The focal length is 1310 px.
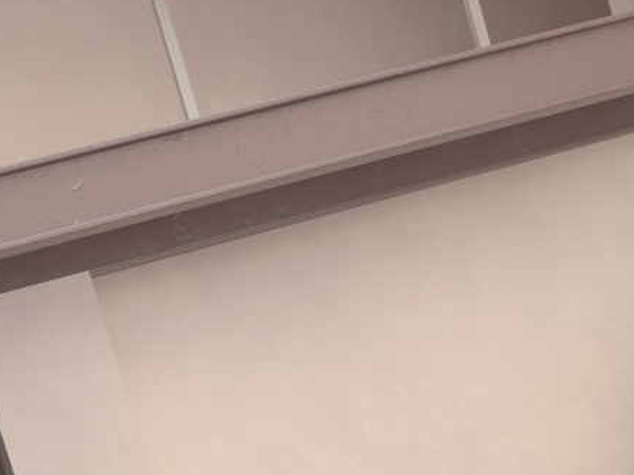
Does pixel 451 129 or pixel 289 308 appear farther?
pixel 289 308

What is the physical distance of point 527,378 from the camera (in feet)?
14.9

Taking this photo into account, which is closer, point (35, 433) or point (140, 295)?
point (35, 433)

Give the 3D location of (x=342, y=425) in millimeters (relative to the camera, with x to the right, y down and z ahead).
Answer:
(90, 605, 4336)

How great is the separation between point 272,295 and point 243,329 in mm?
151

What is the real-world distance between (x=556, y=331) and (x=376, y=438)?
749 millimetres

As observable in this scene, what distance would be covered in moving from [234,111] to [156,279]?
31.5 inches

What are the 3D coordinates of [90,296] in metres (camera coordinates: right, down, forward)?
(-0.68, 0.17, 4.02)

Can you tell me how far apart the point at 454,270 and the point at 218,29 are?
7.80 ft

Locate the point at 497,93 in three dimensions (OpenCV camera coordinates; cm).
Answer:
(50, -38, 394)

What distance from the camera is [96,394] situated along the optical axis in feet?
13.0

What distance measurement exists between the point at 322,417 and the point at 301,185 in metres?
0.75

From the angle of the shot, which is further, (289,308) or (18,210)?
(289,308)

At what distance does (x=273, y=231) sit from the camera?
4424mm

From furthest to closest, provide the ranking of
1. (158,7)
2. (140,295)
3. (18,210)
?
(140,295), (158,7), (18,210)

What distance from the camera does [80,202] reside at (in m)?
3.55

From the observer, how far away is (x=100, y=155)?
3592 mm

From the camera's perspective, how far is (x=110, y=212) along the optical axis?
3563 mm

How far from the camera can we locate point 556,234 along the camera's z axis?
15.4ft

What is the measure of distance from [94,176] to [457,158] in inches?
58.8

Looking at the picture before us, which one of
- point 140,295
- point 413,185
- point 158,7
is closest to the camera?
point 158,7

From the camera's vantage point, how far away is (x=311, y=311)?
4395 millimetres

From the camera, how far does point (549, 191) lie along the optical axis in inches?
186
